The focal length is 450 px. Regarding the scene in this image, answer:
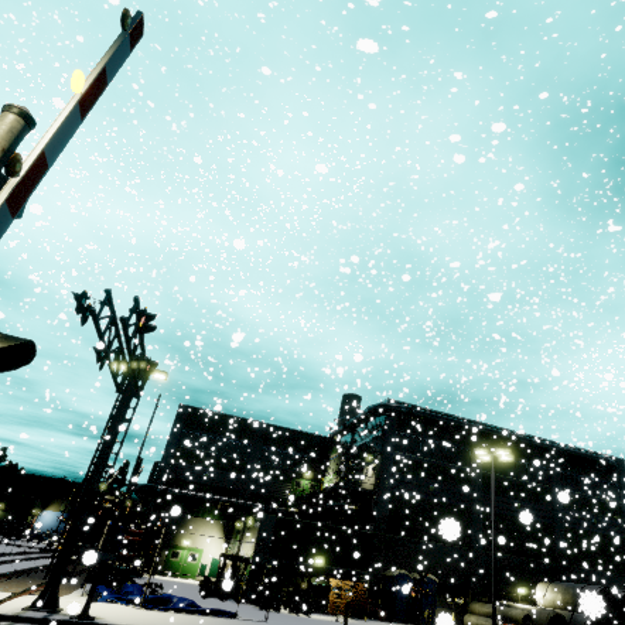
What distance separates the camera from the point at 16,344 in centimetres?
337

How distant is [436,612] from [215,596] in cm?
1497

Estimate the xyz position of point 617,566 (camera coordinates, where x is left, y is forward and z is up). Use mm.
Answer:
(-25976, 34646, -21689)

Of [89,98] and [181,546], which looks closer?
[89,98]

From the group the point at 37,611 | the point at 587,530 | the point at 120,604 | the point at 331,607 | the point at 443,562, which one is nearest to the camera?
the point at 37,611

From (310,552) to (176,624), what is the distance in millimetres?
14899

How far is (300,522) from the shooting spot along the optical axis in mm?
30405

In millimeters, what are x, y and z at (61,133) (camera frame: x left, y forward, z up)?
(2141, 4327, 1539)

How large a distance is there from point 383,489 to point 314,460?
1700cm

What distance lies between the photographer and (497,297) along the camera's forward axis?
6.99 metres

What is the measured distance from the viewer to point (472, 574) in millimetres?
31348

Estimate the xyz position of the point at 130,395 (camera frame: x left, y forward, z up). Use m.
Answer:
(7.30, 19.68, -3.53)

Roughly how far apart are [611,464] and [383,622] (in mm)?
25049

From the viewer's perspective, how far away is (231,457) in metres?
46.5

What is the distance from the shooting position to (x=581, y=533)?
35133mm

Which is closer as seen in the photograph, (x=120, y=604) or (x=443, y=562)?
(x=120, y=604)

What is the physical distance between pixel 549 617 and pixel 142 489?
3430cm

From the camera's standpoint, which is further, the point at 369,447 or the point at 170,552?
the point at 170,552

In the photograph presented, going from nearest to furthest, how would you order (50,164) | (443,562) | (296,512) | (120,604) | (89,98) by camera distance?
(50,164) < (89,98) < (120,604) < (443,562) < (296,512)

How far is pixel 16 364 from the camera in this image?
12.1 ft

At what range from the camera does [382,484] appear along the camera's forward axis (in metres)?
32.7

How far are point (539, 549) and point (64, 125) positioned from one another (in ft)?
136

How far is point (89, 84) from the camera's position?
4592mm
